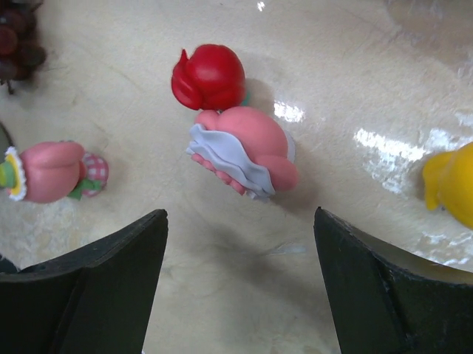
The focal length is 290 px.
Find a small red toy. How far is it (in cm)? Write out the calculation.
Location: (208, 81)
Edge pixels: (172, 77), (244, 77)
Apparent size = 244 - 172 = 72 px
Actual size ~ 3.6 cm
Depth = focal length * actual size / apparent size = 290 * 3.6 / 72 = 14.5 cm
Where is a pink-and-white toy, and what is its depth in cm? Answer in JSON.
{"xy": [240, 144], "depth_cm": 12.3}
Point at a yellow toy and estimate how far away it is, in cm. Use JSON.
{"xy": [447, 173], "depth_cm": 11.6}
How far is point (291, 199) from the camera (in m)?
0.173
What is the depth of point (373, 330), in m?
0.082
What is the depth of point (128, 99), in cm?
21.2
